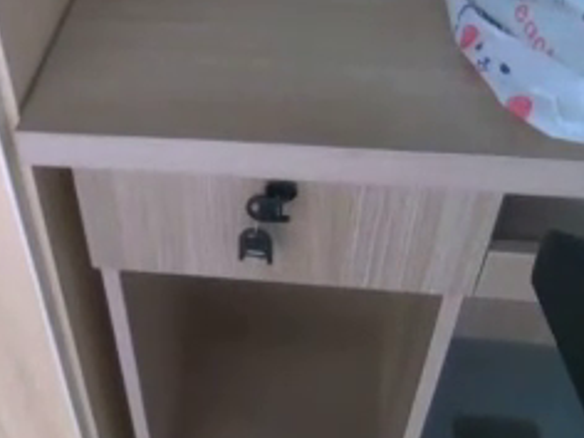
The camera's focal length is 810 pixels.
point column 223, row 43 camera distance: 60.2 cm
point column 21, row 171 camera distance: 56.0 cm
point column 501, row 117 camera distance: 55.3 cm
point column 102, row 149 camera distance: 52.9 cm
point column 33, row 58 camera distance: 56.1 cm
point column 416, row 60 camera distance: 59.4 cm
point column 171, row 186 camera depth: 56.3 cm
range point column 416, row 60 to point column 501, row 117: 7.6 cm
